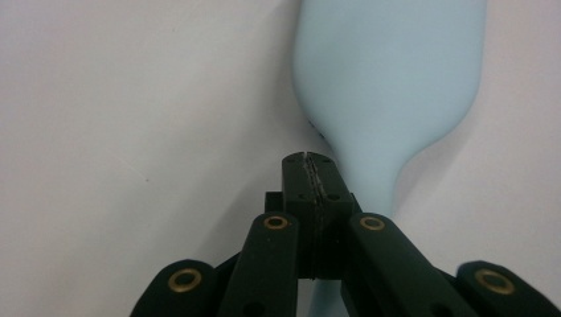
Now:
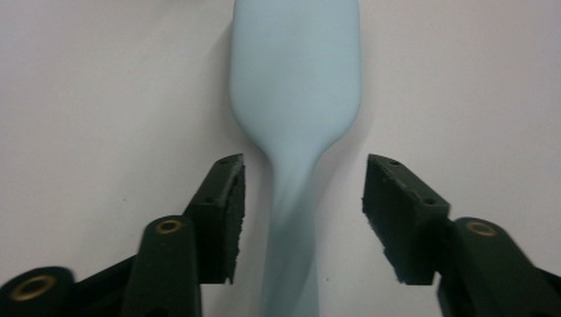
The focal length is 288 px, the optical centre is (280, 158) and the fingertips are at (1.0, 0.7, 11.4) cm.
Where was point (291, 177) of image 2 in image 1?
[369, 187]
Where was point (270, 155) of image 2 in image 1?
[342, 156]
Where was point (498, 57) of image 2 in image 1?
out of view
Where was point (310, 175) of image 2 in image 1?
[394, 186]
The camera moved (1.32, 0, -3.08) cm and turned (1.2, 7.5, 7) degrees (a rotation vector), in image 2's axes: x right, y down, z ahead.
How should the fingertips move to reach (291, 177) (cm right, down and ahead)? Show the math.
Match in image 1: (369, 187)
Lens distortion: small
With the camera's turn undone = (369, 187) rotated by (-1.2, -7.5, -7) degrees = (332, 184)
Disparity in x = 332 - 291 = 41 px
Pixels from centre = 332 - 280 = 52 px
Depth = (focal length * move right - pixels from centre * move ahead) / disparity = (288 * 1.32 - 52 * (-3.08)) / 41 = (380.16 - (-160.16)) / 41 = 540.32 / 41 = 13.2 cm
Right of the camera = (x - centre x) * depth / focal length = (291 - 280) * 13.2 / 288 = 0.5 cm
Down from the camera = (y - centre y) * depth / focal length = (177 - 158) * 13.2 / 288 = 0.9 cm
From the fingertips = (right, down, depth) - fingertips = (0.5, 0.9, 13.2) - (1.0, 0.7, 11.4) = (-0.5, 0.2, 1.8) cm
Between the fingers? no
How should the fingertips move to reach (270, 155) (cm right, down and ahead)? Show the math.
Match in image 1: (342, 156)
Lens distortion: small
With the camera's turn undone = (342, 156) rotated by (-1.2, -7.5, -7) degrees = (303, 157)
Disparity in x = 303 - 270 = 33 px
Pixels from centre = 303 - 280 = 23 px
Depth = (focal length * move right - pixels from centre * move ahead) / disparity = (288 * 1.32 - 23 * (-3.08)) / 33 = (380.16 - (-70.84)) / 33 = 451 / 33 = 13.7 cm
Right of the camera = (x - centre x) * depth / focal length = (270 - 280) * 13.7 / 288 = -0.5 cm
Down from the camera = (y - centre y) * depth / focal length = (155 - 158) * 13.7 / 288 = -0.1 cm
From the fingertips = (right, down, depth) - fingertips = (-0.5, -0.1, 13.7) - (1.0, 0.7, 11.4) = (-1.5, -0.8, 2.3) cm
Between the fingers? no
